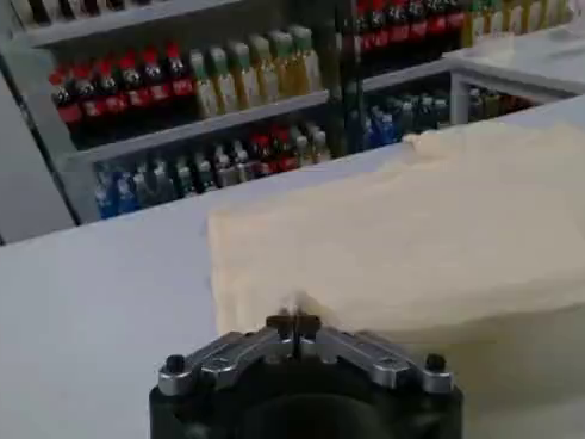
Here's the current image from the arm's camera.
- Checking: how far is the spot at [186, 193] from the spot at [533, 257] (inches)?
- 46.4 inches
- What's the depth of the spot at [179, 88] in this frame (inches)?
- 48.8 inches
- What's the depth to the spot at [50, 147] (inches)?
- 44.7 inches
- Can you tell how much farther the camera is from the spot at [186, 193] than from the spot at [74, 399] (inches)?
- 42.2 inches
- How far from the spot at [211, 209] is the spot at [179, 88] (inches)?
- 32.1 inches
